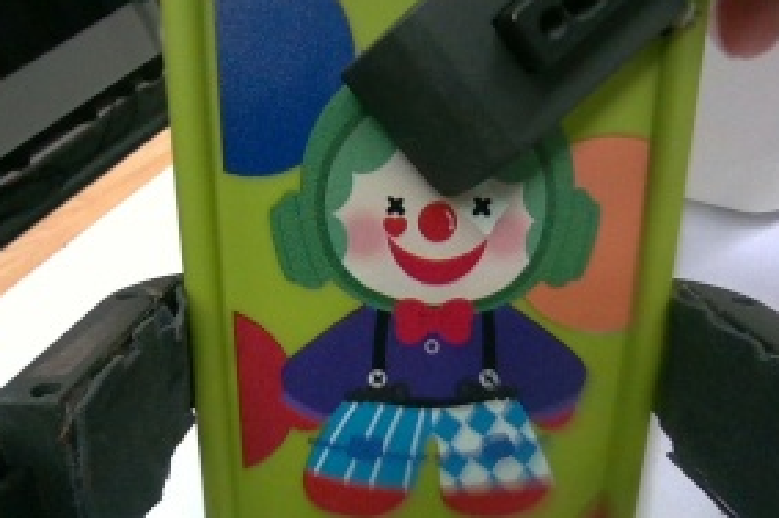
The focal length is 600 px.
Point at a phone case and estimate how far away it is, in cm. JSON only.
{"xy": [428, 329], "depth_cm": 8.7}
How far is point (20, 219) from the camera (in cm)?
175.8
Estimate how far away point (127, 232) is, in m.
0.38
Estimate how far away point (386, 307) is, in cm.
8.7
